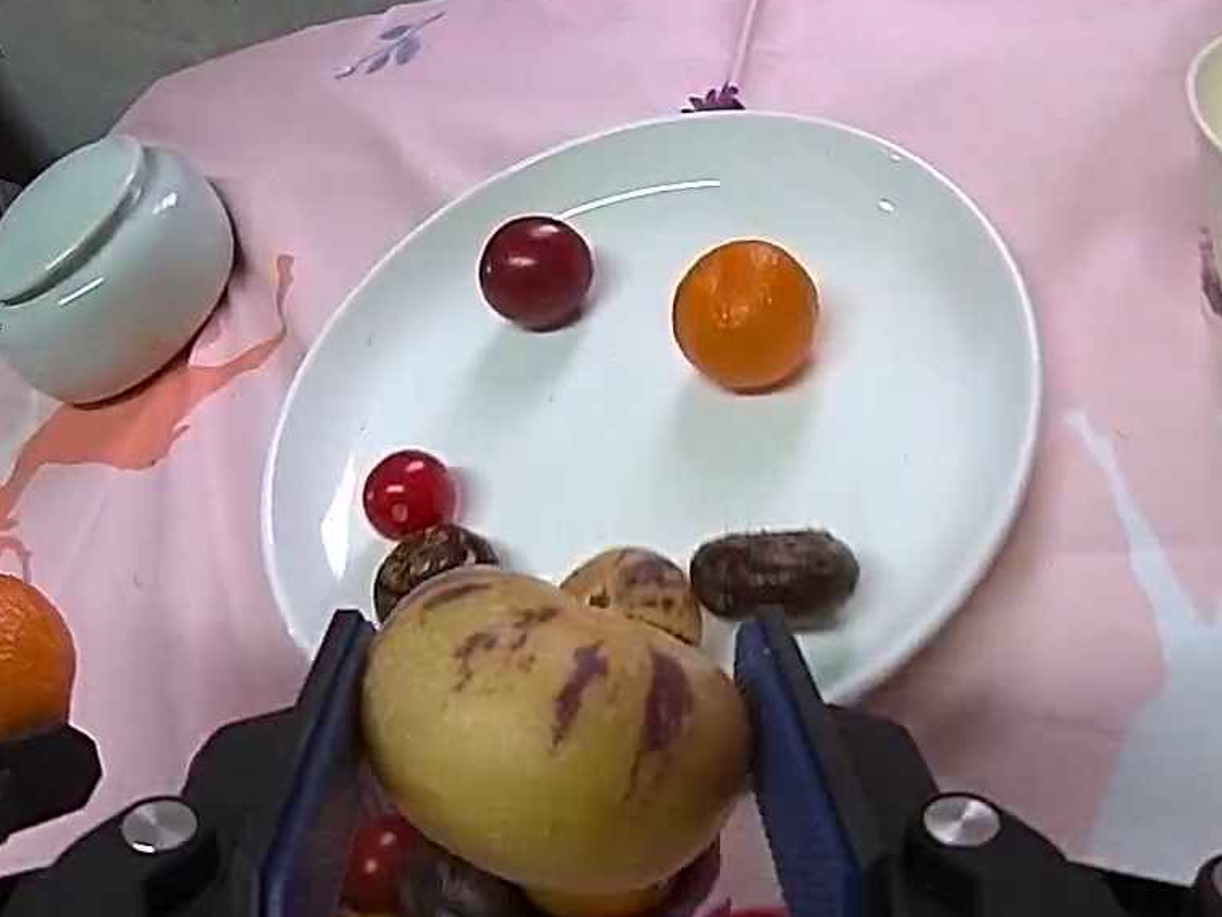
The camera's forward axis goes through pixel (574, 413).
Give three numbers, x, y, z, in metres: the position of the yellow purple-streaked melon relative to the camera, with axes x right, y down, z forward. -0.002, 0.038, 0.096
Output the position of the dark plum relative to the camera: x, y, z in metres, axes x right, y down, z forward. -0.012, -0.041, 0.350
